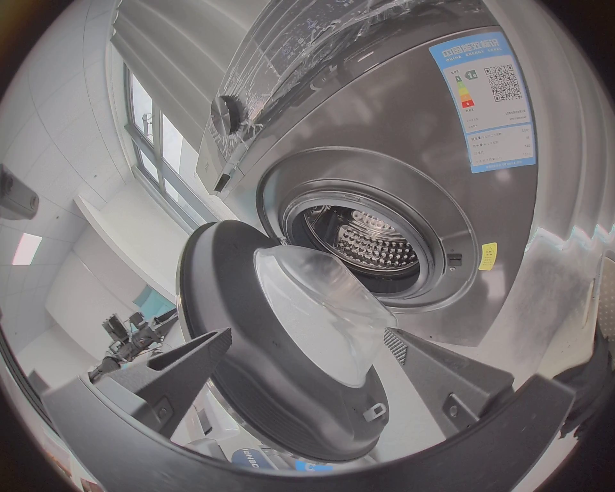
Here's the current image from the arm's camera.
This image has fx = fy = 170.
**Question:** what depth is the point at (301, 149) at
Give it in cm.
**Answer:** 16.7

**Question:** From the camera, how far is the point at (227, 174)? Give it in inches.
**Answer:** 10.8

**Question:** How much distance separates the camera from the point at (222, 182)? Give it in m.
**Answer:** 0.310

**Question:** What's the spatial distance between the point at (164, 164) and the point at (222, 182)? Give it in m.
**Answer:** 2.639

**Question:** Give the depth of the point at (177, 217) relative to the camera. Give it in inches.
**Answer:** 115.9

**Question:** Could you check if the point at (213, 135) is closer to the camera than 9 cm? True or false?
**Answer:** False.

